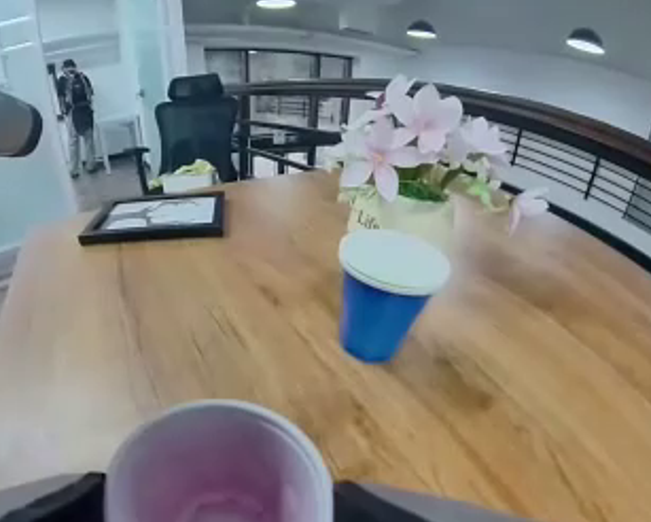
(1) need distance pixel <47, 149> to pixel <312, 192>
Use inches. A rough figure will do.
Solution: 98 in
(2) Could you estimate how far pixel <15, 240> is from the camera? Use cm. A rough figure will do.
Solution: 184 cm
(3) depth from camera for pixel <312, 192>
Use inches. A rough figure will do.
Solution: 24 in
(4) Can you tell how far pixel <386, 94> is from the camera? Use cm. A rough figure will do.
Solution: 31 cm
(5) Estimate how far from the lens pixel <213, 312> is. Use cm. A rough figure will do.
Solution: 27 cm
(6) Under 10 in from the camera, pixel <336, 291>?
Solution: no
